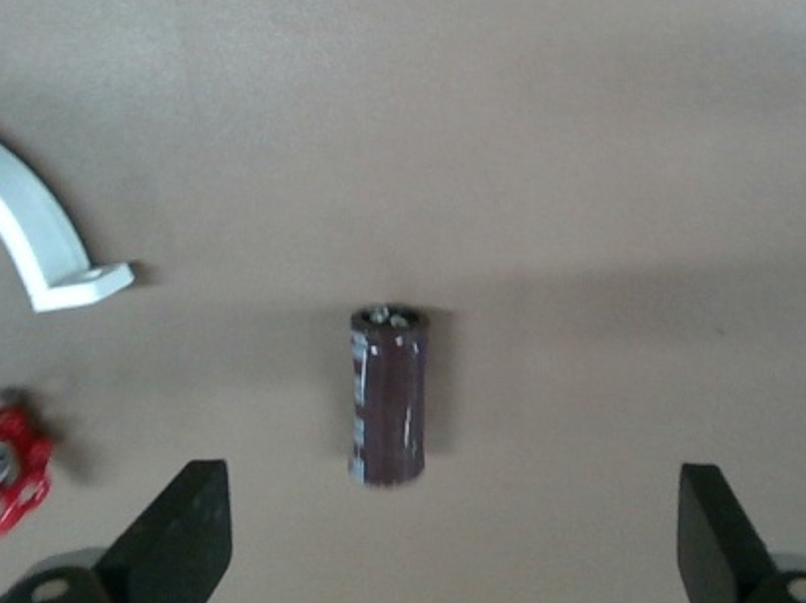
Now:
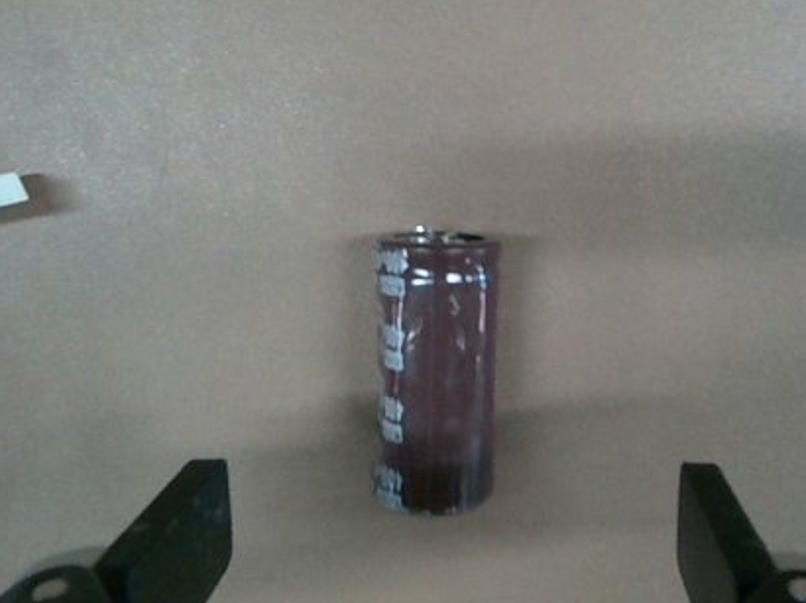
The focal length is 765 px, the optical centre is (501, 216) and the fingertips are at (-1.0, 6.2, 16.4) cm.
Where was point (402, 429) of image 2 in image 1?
[363, 436]
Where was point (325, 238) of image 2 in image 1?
[322, 306]
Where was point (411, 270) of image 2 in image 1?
[369, 345]
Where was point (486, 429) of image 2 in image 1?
[419, 435]
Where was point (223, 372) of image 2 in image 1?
[258, 385]
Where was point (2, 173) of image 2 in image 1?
[118, 263]
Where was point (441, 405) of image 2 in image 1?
[387, 424]
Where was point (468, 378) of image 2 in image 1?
[405, 408]
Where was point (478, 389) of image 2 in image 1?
[412, 413]
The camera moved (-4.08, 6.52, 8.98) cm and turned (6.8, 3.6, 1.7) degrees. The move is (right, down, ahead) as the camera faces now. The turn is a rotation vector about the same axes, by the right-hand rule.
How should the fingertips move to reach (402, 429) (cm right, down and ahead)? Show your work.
In image 1: (363, 436)
Lens distortion: small
With the camera's turn undone = (363, 436) rotated by (-6.8, -3.6, -1.7) degrees = (314, 547)
Shift in y = 547 - 429 = 118 px
Pixels from centre = 547 - 216 = 331 px
Depth = (focal length * move down - pixels from centre * move ahead) / shift = (765 * 6.52 - 331 * 8.98) / 118 = (4987.8 - 2972.38) / 118 = 2015.42 / 118 = 17.1 cm
Right of the camera = (x - centre x) * depth / focal length = (402 - 501) * 17.1 / 765 = -2.2 cm
Down from the camera = (y - centre y) * depth / focal length = (429 - 216) * 17.1 / 765 = 4.8 cm
From the fingertips = (right, down, depth) - fingertips = (-2.2, 4.8, 17.1) - (-1.0, 6.2, 16.4) = (-1.2, -1.4, 0.7) cm
Would closing now pinch that exact spot? maybe
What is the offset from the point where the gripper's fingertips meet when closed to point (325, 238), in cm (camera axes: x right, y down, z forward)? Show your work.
In image 1: (322, 306)
Lens distortion: small
With the camera's turn undone = (322, 306) rotated by (-6.8, -3.6, -1.7) degrees = (270, 408)
Shift in y = 408 - 238 = 170 px
Pixels from centre = 408 - 216 = 192 px
Depth = (focal length * move down - pixels from centre * move ahead) / shift = (765 * 6.52 - 192 * 8.98) / 170 = (4987.8 - 1724.16) / 170 = 3263.64 / 170 = 19.2 cm
Right of the camera = (x - centre x) * depth / focal length = (325 - 501) * 19.2 / 765 = -4.4 cm
Down from the camera = (y - centre y) * depth / focal length = (238 - 216) * 19.2 / 765 = 0.6 cm
From the fingertips = (right, down, depth) - fingertips = (-4.4, 0.6, 19.2) - (-1.0, 6.2, 16.4) = (-3.4, -5.6, 2.8) cm
Would closing now pinch that exact spot? no
